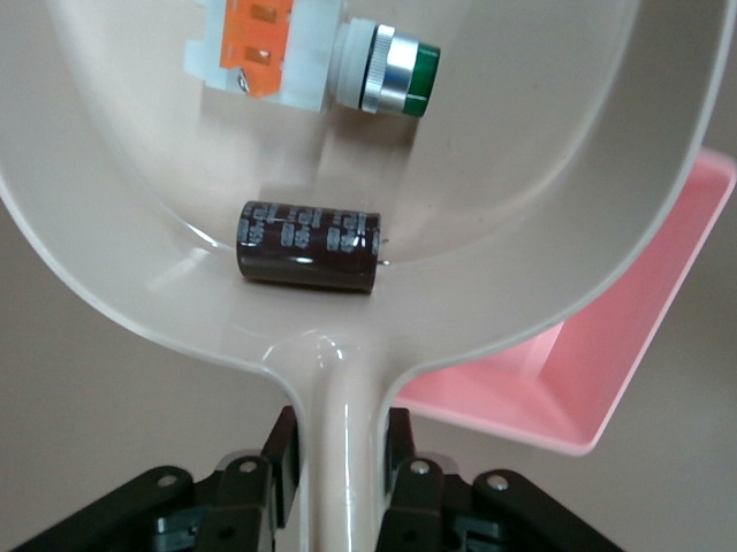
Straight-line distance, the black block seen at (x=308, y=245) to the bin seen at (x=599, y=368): 319 mm.
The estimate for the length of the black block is 52 mm.
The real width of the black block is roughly 30 mm.
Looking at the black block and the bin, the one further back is the bin.
